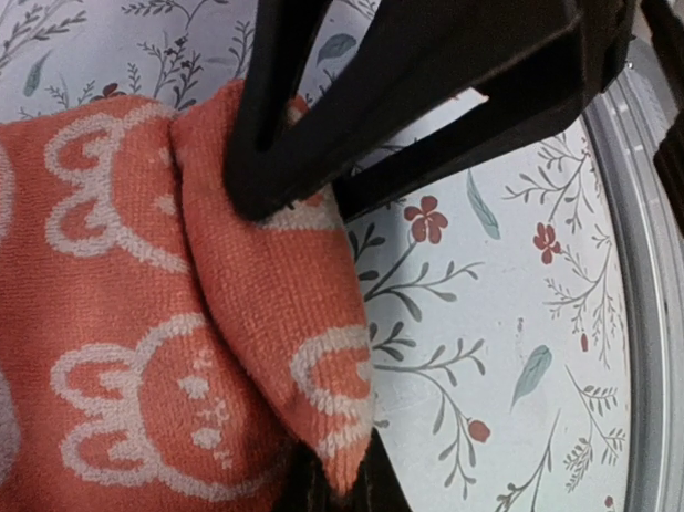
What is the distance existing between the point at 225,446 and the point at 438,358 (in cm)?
7.3

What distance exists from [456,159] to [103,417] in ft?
0.341

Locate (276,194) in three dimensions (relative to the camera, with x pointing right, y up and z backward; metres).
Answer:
(-0.013, 0.012, -0.075)

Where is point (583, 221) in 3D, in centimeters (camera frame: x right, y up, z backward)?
(12.2, 1.7, -16.4)

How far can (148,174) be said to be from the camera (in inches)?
3.35

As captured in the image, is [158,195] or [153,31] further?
[153,31]

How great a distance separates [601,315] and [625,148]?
5.32 inches

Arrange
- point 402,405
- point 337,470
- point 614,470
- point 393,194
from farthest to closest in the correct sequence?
1. point 614,470
2. point 402,405
3. point 393,194
4. point 337,470

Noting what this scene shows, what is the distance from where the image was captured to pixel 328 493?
68 millimetres

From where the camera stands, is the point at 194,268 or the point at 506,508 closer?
the point at 194,268

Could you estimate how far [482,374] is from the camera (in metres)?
0.123

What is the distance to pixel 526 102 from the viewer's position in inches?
2.62

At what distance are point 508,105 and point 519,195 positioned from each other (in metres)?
0.095

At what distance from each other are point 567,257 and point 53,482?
8.08 inches

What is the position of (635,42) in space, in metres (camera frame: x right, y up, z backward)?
(0.329, 0.237, -0.286)

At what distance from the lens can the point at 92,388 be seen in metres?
0.075

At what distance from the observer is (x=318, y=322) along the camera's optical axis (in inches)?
2.98

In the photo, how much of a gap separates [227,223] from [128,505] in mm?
76

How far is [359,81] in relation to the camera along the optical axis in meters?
0.060

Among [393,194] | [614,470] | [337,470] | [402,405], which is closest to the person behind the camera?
[337,470]

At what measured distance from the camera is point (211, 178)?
3.30 inches

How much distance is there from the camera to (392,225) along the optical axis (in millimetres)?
128

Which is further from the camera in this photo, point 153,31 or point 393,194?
point 153,31
